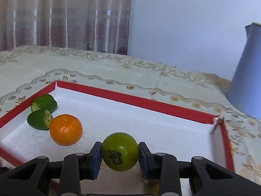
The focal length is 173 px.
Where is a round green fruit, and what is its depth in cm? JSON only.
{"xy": [120, 151], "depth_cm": 12.1}
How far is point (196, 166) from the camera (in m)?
0.077
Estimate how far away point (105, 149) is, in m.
0.126
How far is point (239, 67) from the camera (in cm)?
37.0
